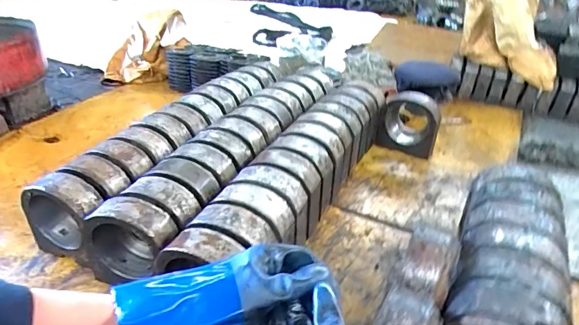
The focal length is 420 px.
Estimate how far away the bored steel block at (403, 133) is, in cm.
167.8
